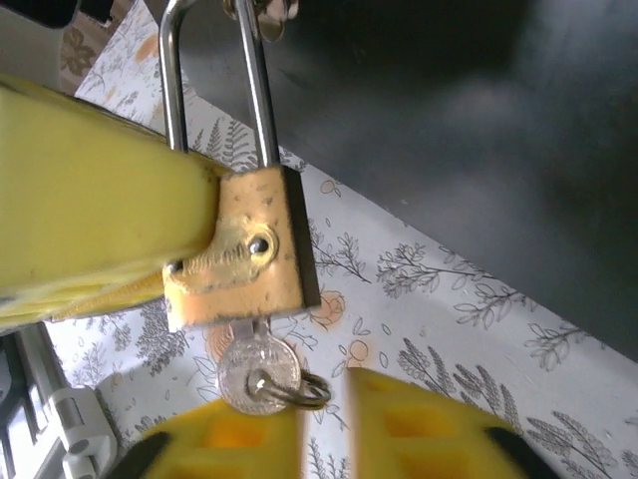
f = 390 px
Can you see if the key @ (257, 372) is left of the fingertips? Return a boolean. true
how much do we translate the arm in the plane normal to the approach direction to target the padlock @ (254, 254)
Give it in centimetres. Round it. 1 cm to the left, then 4 cm up
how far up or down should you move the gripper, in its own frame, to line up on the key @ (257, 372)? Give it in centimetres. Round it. 2 cm up
